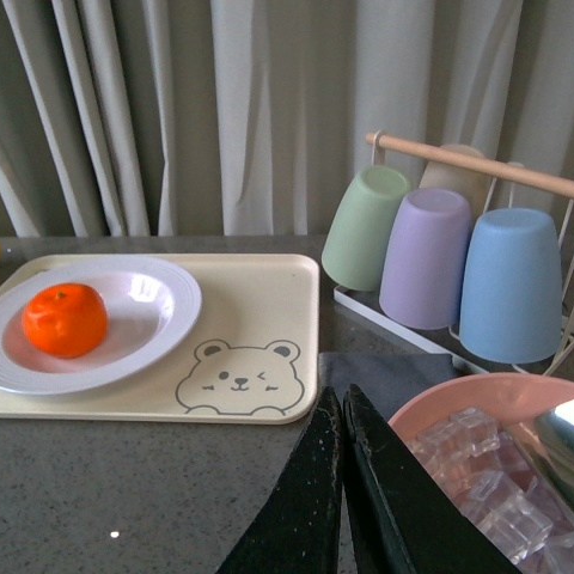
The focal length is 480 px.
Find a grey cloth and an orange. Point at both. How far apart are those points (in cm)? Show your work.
Grey cloth: at (391, 379), depth ≈ 41.4 cm
Orange: at (65, 319), depth ≈ 43.4 cm
Gap in the image plane ≈ 29.9 cm
Depth gap = 43.4 - 41.4 = 2.0 cm
Distance = √(gap in the image plane² + depth gap²) = √(29.9² + 2.0²) = 30.0 cm
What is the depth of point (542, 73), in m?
0.552
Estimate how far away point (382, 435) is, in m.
0.081
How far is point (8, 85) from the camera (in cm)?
60.3
